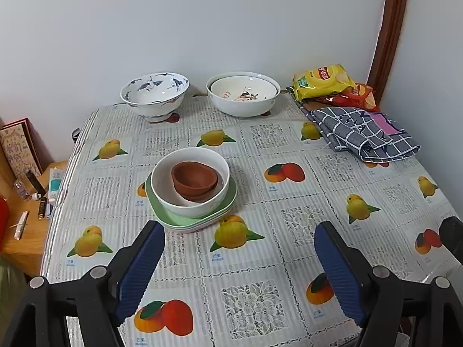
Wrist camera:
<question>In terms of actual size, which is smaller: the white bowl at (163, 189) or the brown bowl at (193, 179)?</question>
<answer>brown bowl</answer>
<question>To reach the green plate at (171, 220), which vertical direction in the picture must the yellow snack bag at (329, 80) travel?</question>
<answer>down</answer>
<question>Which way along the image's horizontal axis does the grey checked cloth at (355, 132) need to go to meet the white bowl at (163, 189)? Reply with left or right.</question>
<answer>left</answer>
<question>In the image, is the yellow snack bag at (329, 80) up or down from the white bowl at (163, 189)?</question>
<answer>up</answer>
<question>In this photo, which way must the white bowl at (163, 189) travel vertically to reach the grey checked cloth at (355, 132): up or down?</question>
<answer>up</answer>
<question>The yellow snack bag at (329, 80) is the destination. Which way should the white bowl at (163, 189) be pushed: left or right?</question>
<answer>right</answer>
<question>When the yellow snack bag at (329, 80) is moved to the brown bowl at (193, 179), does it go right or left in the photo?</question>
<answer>left</answer>
